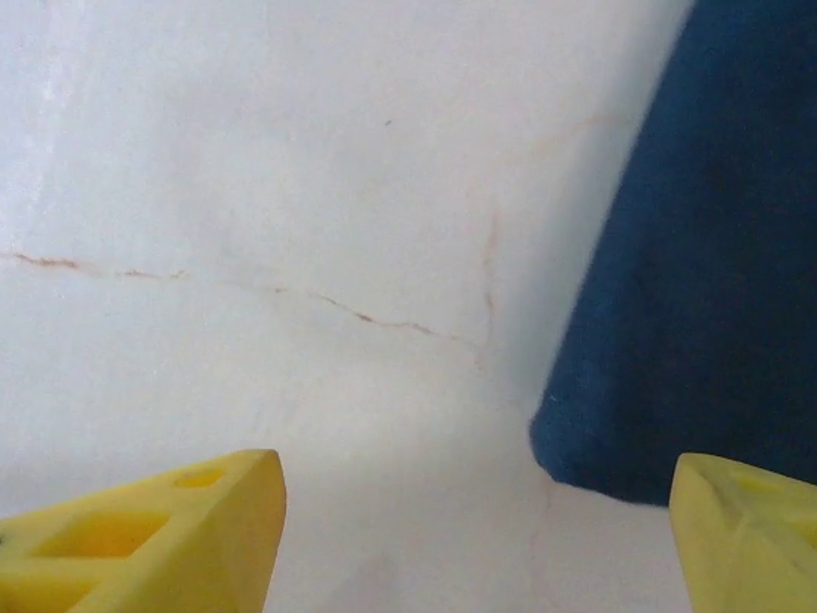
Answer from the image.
the navy cloth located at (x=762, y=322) left-right relation to gripper - right
